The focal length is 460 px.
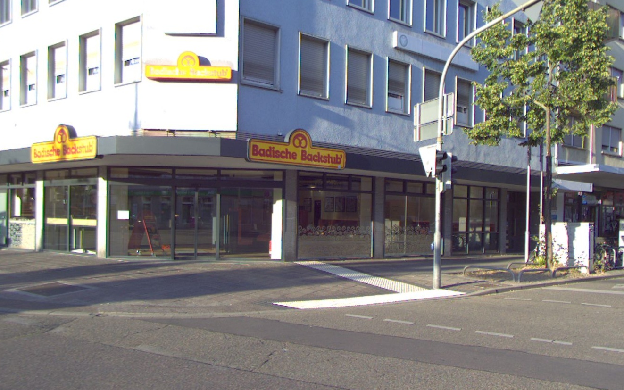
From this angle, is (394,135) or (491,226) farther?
(491,226)

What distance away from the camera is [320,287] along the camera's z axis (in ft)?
32.2

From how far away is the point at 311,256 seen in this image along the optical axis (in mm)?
14387

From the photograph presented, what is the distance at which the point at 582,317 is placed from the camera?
24.5ft

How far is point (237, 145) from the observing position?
11049 mm

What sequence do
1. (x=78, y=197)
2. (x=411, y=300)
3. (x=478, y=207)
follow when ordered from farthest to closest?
1. (x=478, y=207)
2. (x=78, y=197)
3. (x=411, y=300)

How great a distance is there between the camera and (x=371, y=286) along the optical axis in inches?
404

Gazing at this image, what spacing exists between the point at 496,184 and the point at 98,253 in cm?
1557

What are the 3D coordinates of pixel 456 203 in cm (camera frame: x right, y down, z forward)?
(662, 41, 2149)

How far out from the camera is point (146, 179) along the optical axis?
13624 millimetres

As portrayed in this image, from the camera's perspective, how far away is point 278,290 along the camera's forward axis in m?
9.42

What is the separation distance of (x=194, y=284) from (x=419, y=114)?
667 centimetres

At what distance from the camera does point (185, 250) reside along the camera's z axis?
54.0ft

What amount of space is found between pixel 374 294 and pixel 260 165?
5.39 m

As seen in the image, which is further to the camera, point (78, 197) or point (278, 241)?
point (78, 197)

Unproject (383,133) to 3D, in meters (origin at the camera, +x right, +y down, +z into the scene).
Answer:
(2.44, -2.02, 16.15)

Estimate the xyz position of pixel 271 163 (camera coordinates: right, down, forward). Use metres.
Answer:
(-1.12, -0.83, 13.03)

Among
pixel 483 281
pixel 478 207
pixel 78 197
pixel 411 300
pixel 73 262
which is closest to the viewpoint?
pixel 411 300

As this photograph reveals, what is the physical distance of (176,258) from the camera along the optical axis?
13567mm

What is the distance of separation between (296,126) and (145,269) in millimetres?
5910

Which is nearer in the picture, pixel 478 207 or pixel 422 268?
pixel 422 268

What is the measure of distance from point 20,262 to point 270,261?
7035 mm

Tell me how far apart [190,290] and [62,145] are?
5.46 meters
